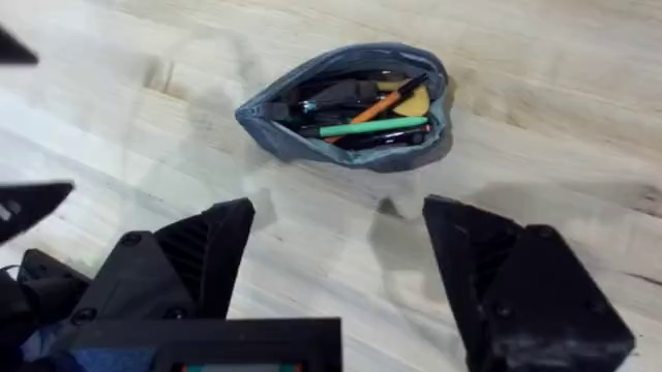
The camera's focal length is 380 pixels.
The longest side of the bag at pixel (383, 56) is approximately 0.214 meters.
